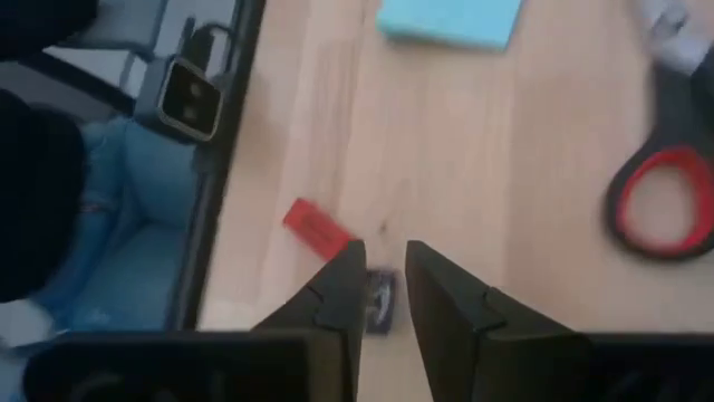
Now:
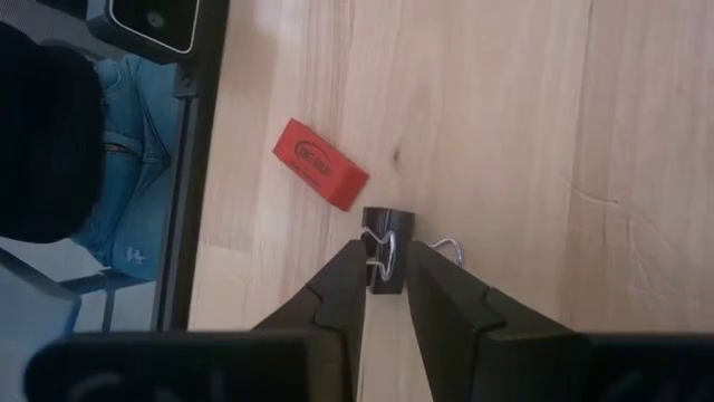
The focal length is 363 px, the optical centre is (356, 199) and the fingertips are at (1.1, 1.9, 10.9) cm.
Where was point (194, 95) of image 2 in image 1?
[211, 172]
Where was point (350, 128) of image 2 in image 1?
[346, 207]
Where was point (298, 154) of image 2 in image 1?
[304, 225]
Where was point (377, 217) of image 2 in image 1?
[371, 279]
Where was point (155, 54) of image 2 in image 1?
[184, 138]
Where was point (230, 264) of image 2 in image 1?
[236, 313]
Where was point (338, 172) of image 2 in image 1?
[336, 239]
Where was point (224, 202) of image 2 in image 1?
[233, 261]
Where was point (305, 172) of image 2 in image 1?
[309, 239]
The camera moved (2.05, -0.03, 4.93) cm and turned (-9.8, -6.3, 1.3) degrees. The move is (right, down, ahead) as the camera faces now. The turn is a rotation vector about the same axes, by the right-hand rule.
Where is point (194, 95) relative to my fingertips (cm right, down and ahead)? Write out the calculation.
Match in image 1: (211, 172)
Lens distortion: small
Without the rotation = (211, 172) rotated by (9.8, 6.3, -1.3) degrees = (251, 113)
Shift in x = 251 - 194 = 57 px
Pixels from centre = 251 - 356 = -105 px
Depth = (focal length * move right - pixels from centre * move ahead) / shift = (363 * 2.05 - (-105) * 4.93) / 57 = (744.15 - (-517.65)) / 57 = 1261.8 / 57 = 22.1 cm
Right of the camera = (x - centre x) * depth / focal length = (194 - 356) * 22.1 / 363 = -9.9 cm
Down from the camera = (y - centre y) * depth / focal length = (95 - 199) * 22.1 / 363 = -6.3 cm
From the fingertips = (right, down, depth) - fingertips = (-9.9, -6.3, 22.1) - (1.1, 1.9, 10.9) = (-11.0, -8.2, 11.2) cm
Is that point where the fingertips would close? no
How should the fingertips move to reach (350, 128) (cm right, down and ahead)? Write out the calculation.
Match in image 1: (346, 207)
Lens distortion: small
Without the rotation = (346, 207) rotated by (9.8, 6.3, -1.3) degrees = (386, 144)
Shift in x = 386 - 350 = 36 px
Pixels from centre = 386 - 356 = 30 px
Depth = (focal length * move right - pixels from centre * move ahead) / shift = (363 * 2.05 - 30 * 4.93) / 36 = (744.15 - 147.9) / 36 = 596.25 / 36 = 16.6 cm
Right of the camera = (x - centre x) * depth / focal length = (350 - 356) * 16.6 / 363 = -0.3 cm
Down from the camera = (y - centre y) * depth / focal length = (128 - 199) * 16.6 / 363 = -3.2 cm
From the fingertips = (right, down, depth) - fingertips = (-0.3, -3.2, 16.6) - (1.1, 1.9, 10.9) = (-1.4, -5.1, 5.7) cm
Is that point where the fingertips would close? no
